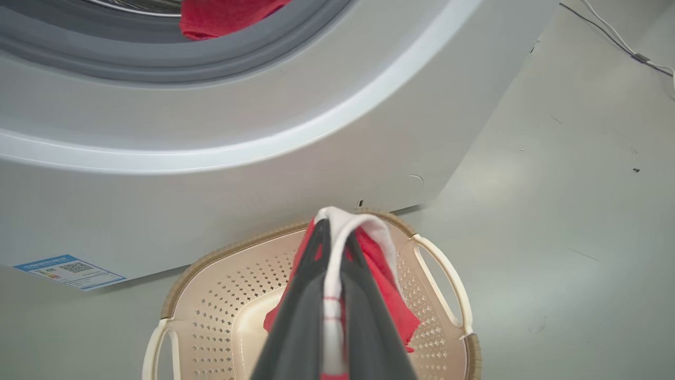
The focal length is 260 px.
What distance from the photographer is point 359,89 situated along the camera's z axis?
220 millimetres

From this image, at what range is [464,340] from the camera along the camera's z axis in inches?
9.76

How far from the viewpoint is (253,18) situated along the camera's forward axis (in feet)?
0.530

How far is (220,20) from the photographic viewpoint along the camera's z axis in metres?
0.156

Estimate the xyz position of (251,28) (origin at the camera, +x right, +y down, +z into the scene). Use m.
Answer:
(-0.057, -0.116, 0.167)

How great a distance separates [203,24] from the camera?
0.155 m

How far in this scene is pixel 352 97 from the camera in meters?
0.224

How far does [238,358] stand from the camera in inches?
13.03

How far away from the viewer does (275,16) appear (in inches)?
6.48

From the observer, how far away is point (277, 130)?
23.7cm
